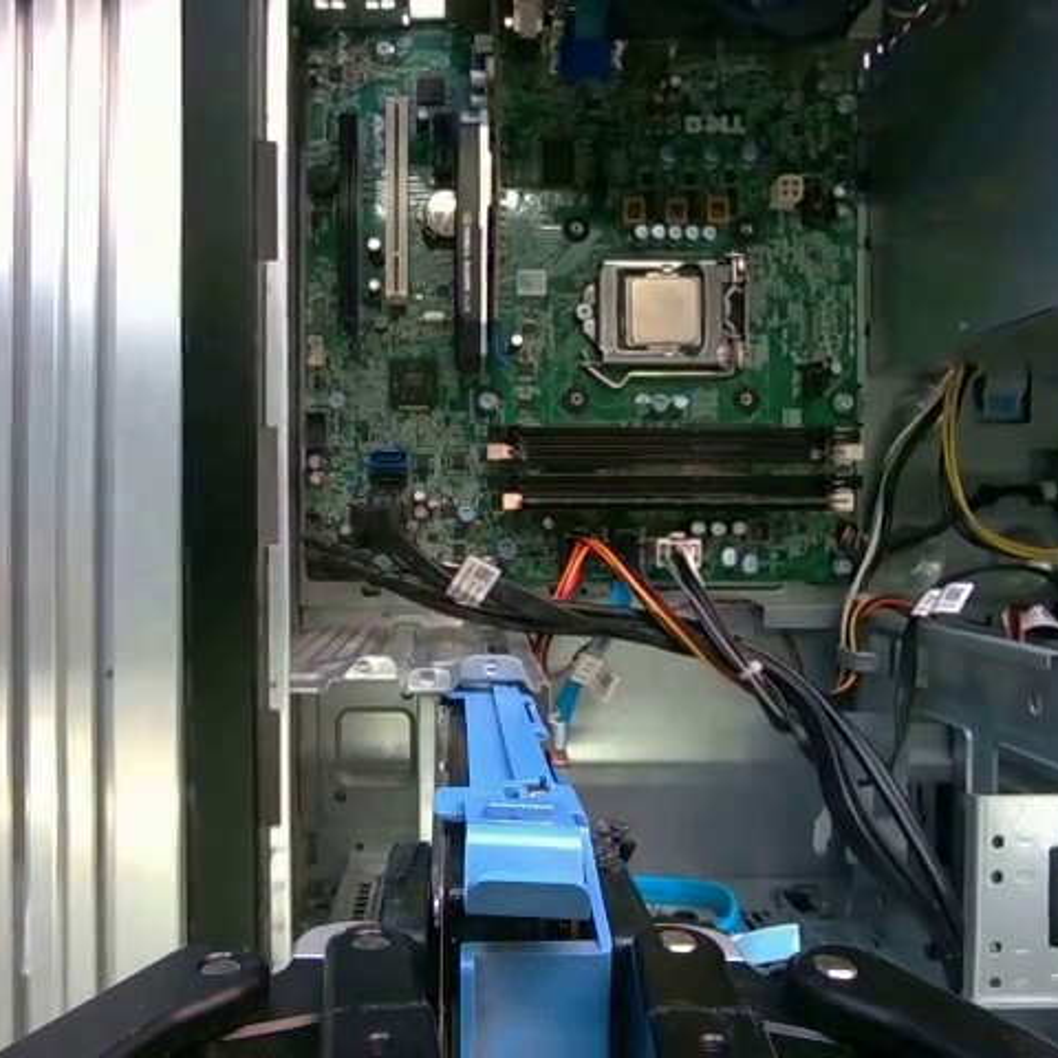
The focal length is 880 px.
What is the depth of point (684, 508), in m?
0.38
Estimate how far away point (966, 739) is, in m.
0.30
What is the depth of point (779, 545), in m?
0.39
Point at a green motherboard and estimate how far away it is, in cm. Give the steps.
Pixel: (708, 155)
Opposite edges: (305, 304), (858, 310)
Span in pixels = √((858 − 305)² + (310 − 304)²) = 553 px
True span ≈ 24.4 cm
Distance from the camera = focal length × true span / span in pixels = 880 × 24.4 / 553 = 38.8 cm
